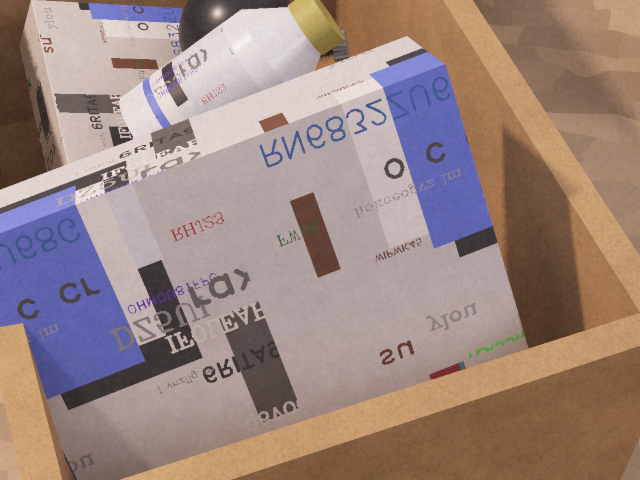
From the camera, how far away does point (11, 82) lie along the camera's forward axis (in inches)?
29.01

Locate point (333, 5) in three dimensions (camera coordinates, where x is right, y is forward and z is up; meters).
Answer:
(0.009, 0.778, 0.153)

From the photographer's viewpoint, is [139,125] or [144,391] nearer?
[144,391]

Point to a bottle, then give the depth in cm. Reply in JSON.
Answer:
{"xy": [233, 64], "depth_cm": 57.3}

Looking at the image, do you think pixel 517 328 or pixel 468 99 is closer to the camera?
pixel 517 328

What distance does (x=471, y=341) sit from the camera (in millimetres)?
514

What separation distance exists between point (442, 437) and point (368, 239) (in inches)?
3.36

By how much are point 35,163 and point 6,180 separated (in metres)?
0.021

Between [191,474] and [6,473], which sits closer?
[191,474]

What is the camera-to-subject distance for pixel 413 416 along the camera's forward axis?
0.446 metres

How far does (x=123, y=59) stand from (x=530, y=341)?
0.887 feet

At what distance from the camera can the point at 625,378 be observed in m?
0.485

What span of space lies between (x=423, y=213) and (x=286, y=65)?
12.9cm

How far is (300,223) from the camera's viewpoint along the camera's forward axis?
0.479 metres

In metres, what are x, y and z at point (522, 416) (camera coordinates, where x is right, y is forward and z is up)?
(0.081, 0.478, -0.071)

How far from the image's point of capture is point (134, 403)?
49.4cm

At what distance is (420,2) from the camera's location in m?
0.619

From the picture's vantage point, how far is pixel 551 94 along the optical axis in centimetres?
78.3
